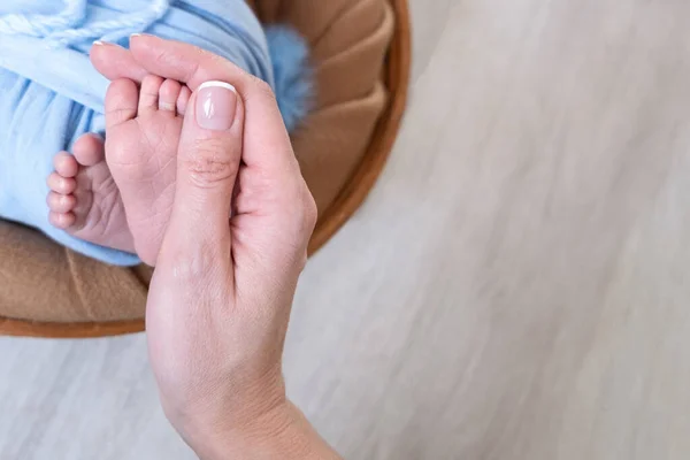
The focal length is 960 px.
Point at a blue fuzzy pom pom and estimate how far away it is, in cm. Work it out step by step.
Pixel: (291, 74)
Endpoints: (283, 25), (298, 125)
Apparent size = sqrt((298 - 283)**2 + (125 - 25)**2) = 101 px
Physical size ~ 4.0 cm
Distance from the camera = focal length * physical size / apparent size = 960 * 4.0 / 101 = 38.0 cm
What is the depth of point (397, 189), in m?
0.448
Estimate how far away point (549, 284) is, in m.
0.456
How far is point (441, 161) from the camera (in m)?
0.455
